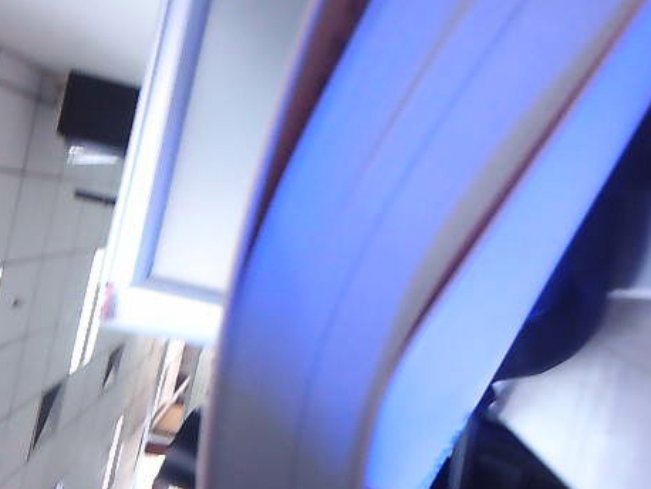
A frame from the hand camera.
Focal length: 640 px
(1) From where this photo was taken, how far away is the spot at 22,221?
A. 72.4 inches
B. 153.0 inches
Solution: B
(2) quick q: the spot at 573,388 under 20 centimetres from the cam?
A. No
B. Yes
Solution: A
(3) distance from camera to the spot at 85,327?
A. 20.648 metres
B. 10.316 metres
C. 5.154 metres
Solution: C
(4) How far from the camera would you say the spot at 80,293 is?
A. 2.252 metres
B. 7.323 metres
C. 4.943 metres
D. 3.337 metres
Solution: C
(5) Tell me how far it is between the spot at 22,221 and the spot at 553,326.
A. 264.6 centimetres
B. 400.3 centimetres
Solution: B
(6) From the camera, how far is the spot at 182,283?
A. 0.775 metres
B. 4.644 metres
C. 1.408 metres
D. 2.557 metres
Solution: A
